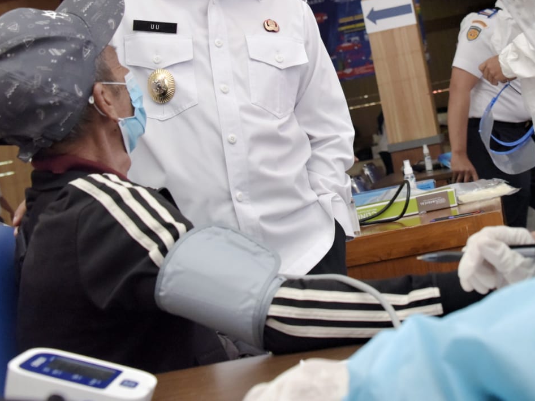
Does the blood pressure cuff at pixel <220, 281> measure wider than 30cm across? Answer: No
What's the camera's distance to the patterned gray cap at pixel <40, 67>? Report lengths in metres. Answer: About 1.311m
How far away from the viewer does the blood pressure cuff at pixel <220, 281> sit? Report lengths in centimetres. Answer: About 119.4cm
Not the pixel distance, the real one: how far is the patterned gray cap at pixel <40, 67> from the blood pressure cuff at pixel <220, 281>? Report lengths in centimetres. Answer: About 36.3cm
